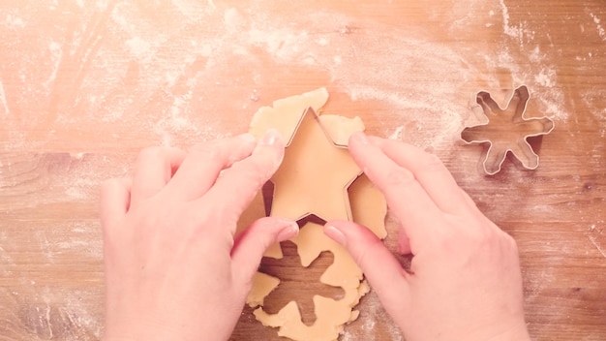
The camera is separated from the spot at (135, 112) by 22.2in.
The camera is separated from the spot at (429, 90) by 22.2in.
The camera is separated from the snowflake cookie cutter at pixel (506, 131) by 22.0in.
